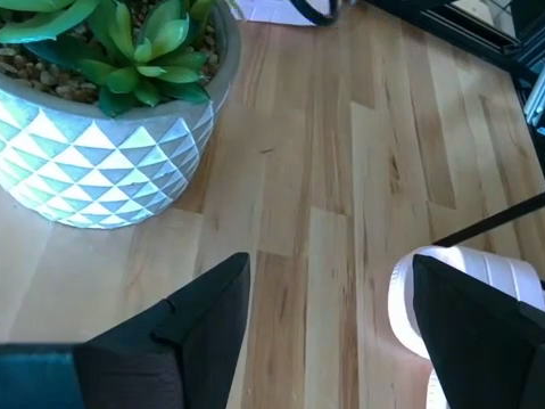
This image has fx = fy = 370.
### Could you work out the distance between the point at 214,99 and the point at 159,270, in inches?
approx. 5.1 in

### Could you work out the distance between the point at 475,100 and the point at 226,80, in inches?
approx. 18.0 in

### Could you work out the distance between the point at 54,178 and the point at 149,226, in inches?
approx. 3.3 in

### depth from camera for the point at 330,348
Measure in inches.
approx. 10.7 in

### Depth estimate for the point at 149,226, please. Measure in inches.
approx. 10.4 in

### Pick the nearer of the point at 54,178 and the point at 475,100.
the point at 54,178

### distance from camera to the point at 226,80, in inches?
approx. 7.2 in

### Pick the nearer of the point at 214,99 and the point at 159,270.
the point at 214,99

